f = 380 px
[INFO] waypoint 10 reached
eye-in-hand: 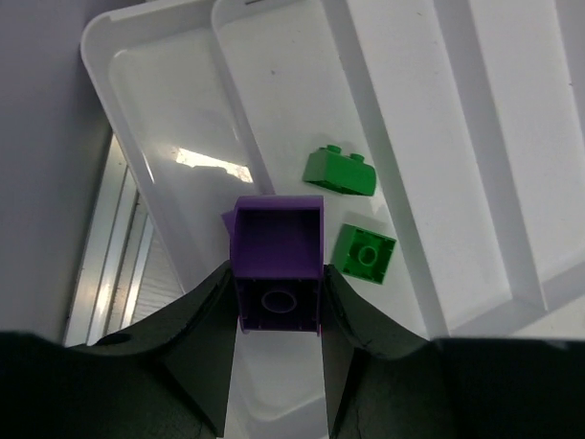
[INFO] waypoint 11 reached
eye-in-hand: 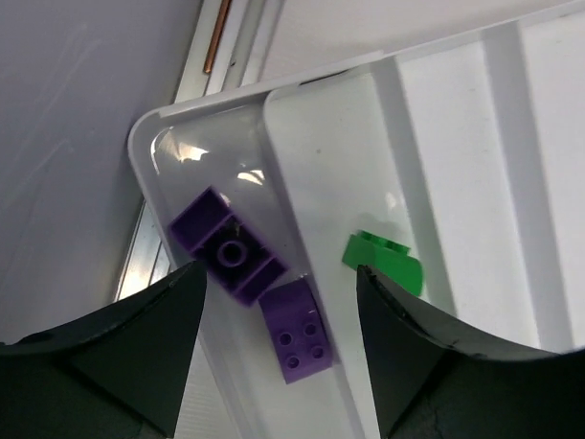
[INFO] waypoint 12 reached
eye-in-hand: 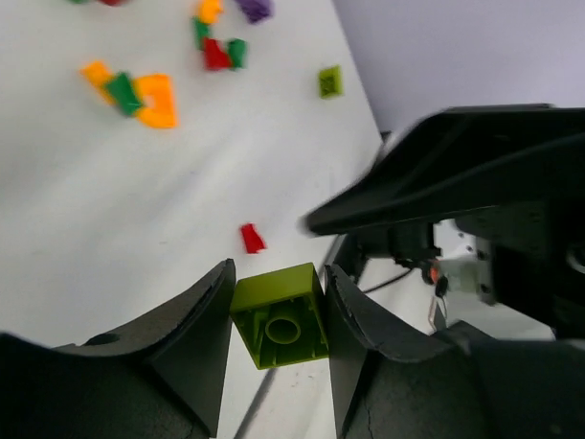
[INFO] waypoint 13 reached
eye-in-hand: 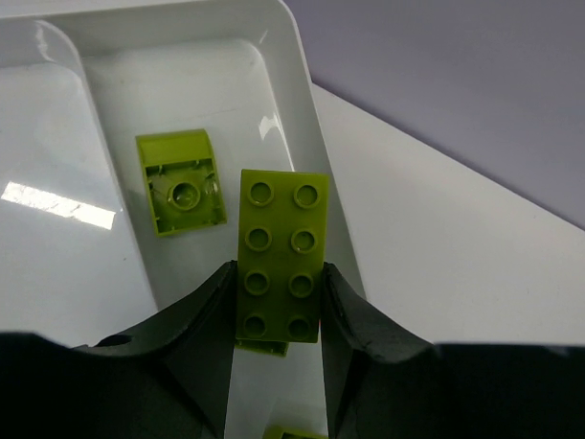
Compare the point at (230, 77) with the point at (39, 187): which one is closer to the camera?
The point at (39, 187).

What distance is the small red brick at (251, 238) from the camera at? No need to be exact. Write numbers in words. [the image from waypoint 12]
Forty-three centimetres.

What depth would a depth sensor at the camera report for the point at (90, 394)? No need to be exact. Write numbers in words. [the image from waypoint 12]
Five centimetres.

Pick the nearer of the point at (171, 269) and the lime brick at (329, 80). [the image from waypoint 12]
The point at (171, 269).

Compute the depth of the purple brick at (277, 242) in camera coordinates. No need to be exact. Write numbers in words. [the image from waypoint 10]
Fourteen centimetres.

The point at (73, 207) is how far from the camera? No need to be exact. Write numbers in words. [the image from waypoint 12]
Twenty-eight centimetres.

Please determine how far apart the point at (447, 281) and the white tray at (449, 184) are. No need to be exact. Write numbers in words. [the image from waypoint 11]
Seven centimetres.

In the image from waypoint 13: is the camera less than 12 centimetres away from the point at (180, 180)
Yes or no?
No.

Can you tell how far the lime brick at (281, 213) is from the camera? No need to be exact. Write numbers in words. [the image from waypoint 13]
Thirteen centimetres.

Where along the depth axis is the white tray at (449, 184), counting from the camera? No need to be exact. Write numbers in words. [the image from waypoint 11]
Twenty-five centimetres.

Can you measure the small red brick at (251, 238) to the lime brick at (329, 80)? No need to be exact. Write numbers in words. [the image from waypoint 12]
Thirty centimetres.

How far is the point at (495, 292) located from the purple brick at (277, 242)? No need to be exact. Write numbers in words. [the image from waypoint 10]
Twenty-four centimetres.

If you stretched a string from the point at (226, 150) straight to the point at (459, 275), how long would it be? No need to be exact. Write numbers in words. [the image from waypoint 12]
Ninety-one centimetres.

